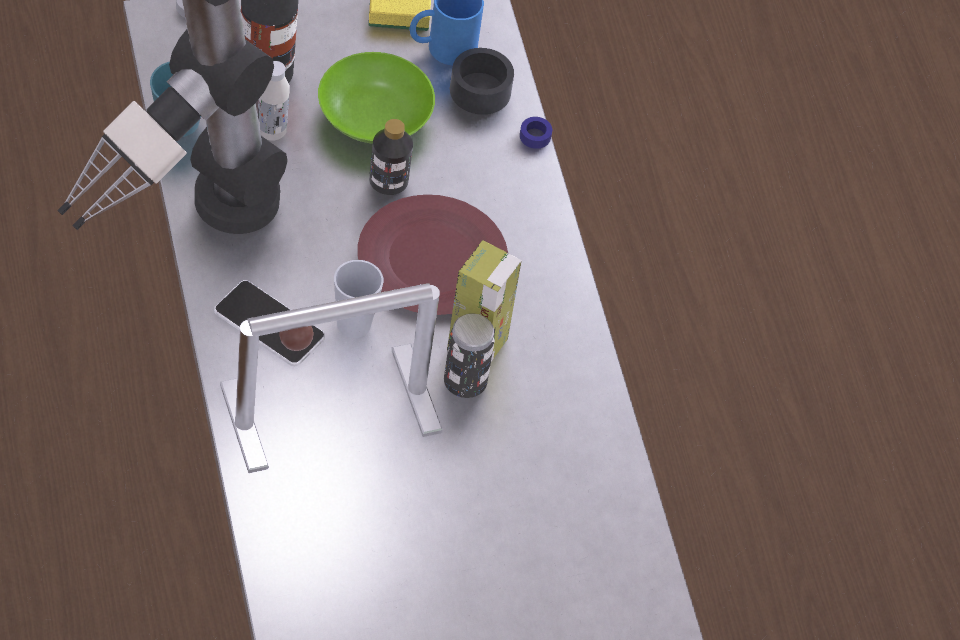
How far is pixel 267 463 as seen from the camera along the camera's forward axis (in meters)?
4.337

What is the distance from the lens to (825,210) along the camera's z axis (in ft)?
19.340

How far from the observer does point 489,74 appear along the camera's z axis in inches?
190.17

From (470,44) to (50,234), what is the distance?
47.61 inches

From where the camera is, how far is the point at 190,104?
164.59 inches

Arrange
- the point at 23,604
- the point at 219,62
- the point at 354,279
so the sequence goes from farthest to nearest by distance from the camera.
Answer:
the point at 23,604
the point at 354,279
the point at 219,62

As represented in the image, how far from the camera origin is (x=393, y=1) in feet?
15.938

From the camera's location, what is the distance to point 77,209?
5.720 m

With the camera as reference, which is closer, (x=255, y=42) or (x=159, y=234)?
(x=255, y=42)

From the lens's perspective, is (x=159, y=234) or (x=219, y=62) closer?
(x=219, y=62)

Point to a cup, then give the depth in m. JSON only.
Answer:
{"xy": [353, 285], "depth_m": 4.481}

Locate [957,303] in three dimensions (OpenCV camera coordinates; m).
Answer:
(0.914, -0.032, 5.789)

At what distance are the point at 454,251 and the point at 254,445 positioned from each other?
47.7 cm

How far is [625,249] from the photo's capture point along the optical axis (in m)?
5.790

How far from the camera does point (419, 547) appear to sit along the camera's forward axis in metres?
4.291

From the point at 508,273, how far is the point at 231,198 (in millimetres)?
481

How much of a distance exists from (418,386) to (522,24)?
1.838 metres

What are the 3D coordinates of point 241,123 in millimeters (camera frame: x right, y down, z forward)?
(-347, -286, 4396)

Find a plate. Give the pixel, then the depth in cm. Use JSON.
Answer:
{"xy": [426, 243], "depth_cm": 461.1}
